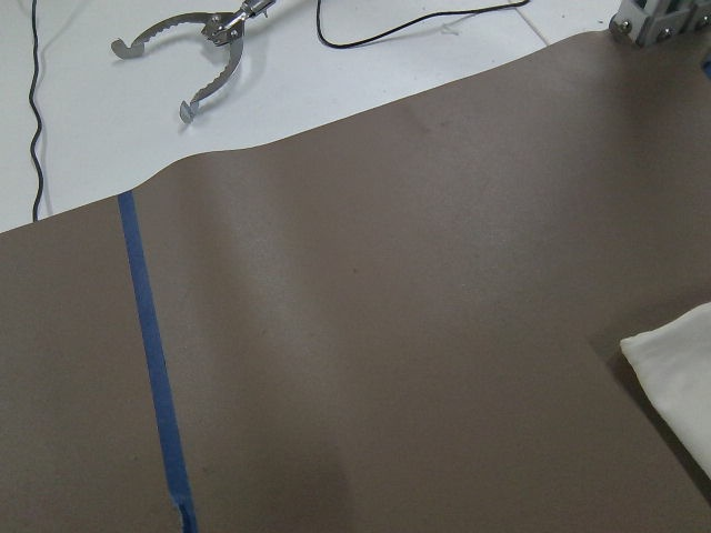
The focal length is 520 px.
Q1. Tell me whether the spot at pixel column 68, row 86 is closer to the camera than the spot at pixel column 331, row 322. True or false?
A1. False

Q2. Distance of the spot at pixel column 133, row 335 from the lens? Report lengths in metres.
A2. 0.292 metres

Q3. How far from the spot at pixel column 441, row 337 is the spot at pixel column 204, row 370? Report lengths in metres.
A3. 0.128 metres

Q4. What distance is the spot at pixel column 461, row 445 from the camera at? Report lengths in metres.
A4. 0.249 metres

